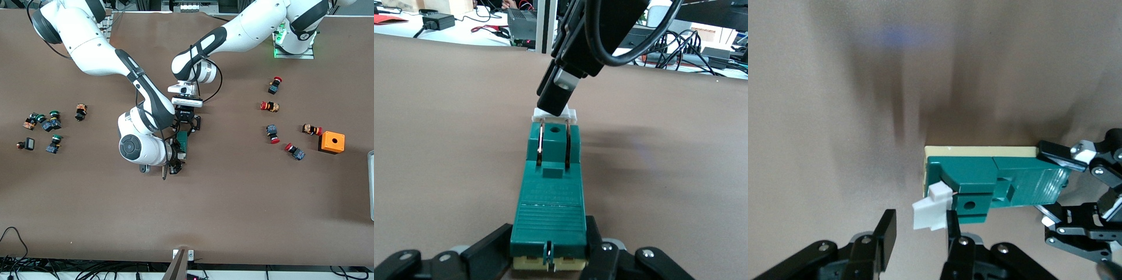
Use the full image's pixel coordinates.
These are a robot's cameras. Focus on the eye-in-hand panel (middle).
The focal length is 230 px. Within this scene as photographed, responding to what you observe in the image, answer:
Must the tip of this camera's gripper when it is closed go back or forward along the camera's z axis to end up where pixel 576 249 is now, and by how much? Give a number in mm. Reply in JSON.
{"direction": "back", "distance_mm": 43}

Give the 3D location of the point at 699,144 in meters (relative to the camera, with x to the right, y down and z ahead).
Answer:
(0.175, 0.002, 0.289)

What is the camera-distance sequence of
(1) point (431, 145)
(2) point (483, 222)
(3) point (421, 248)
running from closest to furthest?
1. (3) point (421, 248)
2. (2) point (483, 222)
3. (1) point (431, 145)

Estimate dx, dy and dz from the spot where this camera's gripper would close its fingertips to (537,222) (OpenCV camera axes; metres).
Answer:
(-0.004, -0.016, -0.035)

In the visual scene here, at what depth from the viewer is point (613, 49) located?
15.3cm

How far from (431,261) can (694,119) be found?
1.216 ft

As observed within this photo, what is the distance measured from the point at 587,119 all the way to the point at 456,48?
36.7cm

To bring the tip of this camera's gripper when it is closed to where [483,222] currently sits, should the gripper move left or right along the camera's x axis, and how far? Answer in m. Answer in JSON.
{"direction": "left", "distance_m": 0.046}

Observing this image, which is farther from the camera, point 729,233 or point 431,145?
point 431,145

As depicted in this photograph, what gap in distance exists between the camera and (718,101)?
1.407 ft

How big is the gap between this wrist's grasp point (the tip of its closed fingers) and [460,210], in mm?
66

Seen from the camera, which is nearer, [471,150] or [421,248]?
[421,248]

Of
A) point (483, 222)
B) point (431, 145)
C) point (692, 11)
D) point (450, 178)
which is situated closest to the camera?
point (483, 222)

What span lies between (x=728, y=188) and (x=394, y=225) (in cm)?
28.9

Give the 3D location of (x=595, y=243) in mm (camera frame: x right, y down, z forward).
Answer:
(17, 55, 121)

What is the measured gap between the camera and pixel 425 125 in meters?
0.247

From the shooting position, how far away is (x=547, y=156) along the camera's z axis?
0.559 feet

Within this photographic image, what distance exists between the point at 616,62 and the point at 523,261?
129 mm

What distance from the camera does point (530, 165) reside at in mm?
167

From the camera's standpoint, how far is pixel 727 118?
14.50 inches

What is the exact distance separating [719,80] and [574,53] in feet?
1.844

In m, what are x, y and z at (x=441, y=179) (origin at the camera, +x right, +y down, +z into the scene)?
(-0.101, 0.031, 0.188)

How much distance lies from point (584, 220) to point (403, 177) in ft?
0.502

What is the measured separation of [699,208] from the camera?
0.649ft

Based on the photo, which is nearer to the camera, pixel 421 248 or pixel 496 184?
pixel 421 248

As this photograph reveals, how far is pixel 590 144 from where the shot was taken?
10.15 inches

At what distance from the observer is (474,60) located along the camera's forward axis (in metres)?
0.440
